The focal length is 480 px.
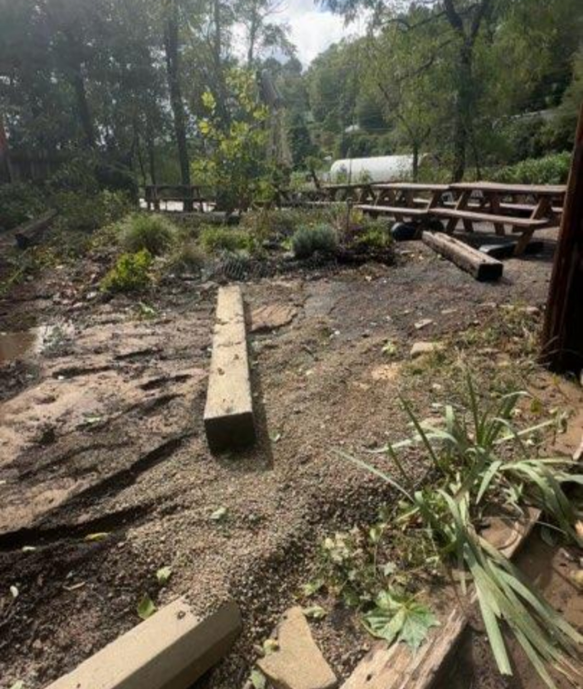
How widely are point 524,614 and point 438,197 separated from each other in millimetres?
6924

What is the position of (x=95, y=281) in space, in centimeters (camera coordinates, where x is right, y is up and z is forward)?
(-259, 83, 634)

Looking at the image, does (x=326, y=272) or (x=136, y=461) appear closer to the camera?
(x=136, y=461)

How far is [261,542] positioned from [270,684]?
17.2 inches

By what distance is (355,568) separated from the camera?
1571 millimetres

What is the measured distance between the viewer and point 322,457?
210 centimetres

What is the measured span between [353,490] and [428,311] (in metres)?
2.52

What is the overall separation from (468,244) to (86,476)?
581cm

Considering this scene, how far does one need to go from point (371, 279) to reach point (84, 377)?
10.7 ft

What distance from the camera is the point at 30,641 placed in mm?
1442

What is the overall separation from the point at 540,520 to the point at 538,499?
7 centimetres

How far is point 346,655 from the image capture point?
1.32m

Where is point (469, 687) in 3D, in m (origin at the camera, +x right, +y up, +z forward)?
(0.45, -0.87, 1.22)

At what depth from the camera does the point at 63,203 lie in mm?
14023

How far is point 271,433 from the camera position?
2371 millimetres

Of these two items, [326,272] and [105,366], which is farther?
[326,272]

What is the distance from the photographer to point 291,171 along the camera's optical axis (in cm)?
1488

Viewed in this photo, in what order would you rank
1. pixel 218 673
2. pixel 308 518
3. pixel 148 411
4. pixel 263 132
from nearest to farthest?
pixel 218 673 → pixel 308 518 → pixel 148 411 → pixel 263 132

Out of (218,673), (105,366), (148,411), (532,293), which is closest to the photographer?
(218,673)

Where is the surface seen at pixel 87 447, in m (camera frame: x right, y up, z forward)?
(-1.04, -0.53, 2.45)

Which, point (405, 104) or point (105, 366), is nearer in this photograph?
point (105, 366)

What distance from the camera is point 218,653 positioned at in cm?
135

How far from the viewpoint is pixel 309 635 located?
4.51 feet
